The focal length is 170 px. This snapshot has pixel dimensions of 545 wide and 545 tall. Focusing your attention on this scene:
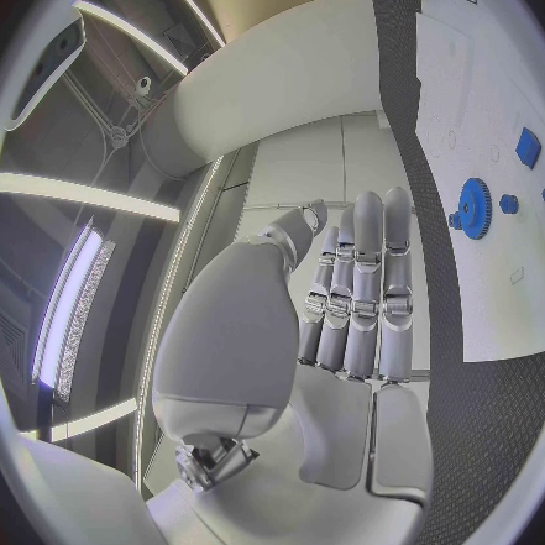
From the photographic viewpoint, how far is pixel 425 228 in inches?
11.10

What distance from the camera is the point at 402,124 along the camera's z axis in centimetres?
30.6

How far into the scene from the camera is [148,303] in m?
1.18

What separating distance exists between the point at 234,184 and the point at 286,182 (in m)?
0.89

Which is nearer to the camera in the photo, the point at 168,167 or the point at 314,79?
the point at 314,79

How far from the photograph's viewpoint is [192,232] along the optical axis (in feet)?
5.51

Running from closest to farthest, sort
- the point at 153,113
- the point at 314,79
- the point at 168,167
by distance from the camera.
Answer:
1. the point at 314,79
2. the point at 153,113
3. the point at 168,167

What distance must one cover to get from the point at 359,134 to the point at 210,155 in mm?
1436

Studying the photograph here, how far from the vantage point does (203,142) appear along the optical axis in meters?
1.39

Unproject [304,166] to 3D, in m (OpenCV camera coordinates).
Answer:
(0.256, -0.696, 1.256)

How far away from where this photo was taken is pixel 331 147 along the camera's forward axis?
120.9 cm

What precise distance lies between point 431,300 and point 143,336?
1622mm

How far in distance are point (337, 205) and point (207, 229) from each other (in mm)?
1395

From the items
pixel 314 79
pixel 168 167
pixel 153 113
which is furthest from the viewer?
pixel 168 167

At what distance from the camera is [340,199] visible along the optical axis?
1.04 metres

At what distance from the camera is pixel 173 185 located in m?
1.63

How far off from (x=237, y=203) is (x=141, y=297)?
1209mm

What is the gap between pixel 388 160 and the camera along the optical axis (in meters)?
0.98

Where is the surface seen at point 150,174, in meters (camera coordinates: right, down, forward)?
(-1.301, -0.805, 1.402)

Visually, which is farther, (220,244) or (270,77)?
(220,244)

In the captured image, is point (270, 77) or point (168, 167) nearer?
point (270, 77)

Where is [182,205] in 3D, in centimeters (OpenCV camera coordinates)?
(-90.3, -52.3, 150.1)

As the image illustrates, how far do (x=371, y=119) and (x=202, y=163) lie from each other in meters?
1.75
